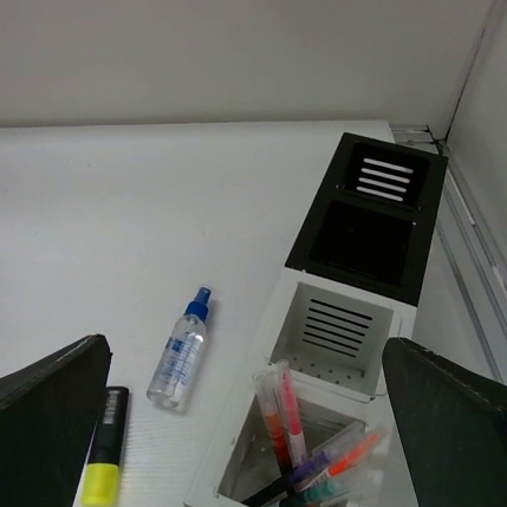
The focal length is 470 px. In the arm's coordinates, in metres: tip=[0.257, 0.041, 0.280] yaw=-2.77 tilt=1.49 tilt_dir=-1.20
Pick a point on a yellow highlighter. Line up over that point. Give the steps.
Yellow highlighter: at (103, 463)
Going straight down, the gripper lands at: (245, 500)
Error right in the image ≈ -0.119 m
Error up in the image ≈ 0.036 m
Image right, in the arm's axes = (cos(yaw), sin(yaw)) = (cos(-2.77), sin(-2.77)) = (-0.932, -0.363)
Image up, in the arm's axes = (-sin(yaw), cos(yaw)) = (0.363, -0.932)
Move = error right * image right + error up * image up = -0.119 * (-0.932, -0.363) + 0.036 * (0.363, -0.932) = (0.124, 0.010) m
New position = tip + move = (0.257, 0.041) + (0.124, 0.010) = (0.381, 0.051) m
Length of the move = sqrt(0.124^2 + 0.010^2) = 0.124 m
Lined up to begin with (within 0.02 m)? 0.124 >= 0.02, so no
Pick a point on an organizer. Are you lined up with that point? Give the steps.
Organizer: at (345, 294)
Going straight down, the gripper lands at: (245, 500)
Error right in the image ≈ 0.076 m
Error up in the image ≈ 0.130 m
Image right, in the arm's axes = (cos(yaw), sin(yaw)) = (cos(-2.77), sin(-2.77)) = (-0.932, -0.363)
Image up, in the arm's axes = (-sin(yaw), cos(yaw)) = (0.363, -0.932)
Move = error right * image right + error up * image up = 0.076 * (-0.932, -0.363) + 0.130 * (0.363, -0.932) = (-0.024, -0.149) m
New position = tip + move = (0.257, 0.041) + (-0.024, -0.149) = (0.233, -0.108) m
Length of the move = sqrt((-0.024)^2 + (-0.149)^2) = 0.151 m
Lined up (within 0.02 m)? 0.151 >= 0.02, so no
